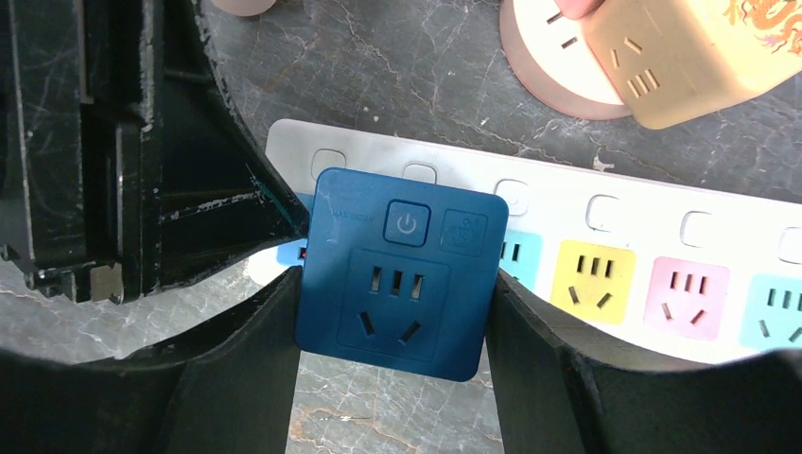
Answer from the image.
How far should the jaws open to grab the plug?
Answer:
Around 0.057 meters across.
Of the power strip and the plug, which lies nearer to the camera?
Answer:
It looks like the plug is nearer.
how far between the round beige adapter at x=559, y=66 and the power strip at x=643, y=202
Answer:
Somewhere around 0.071 meters.
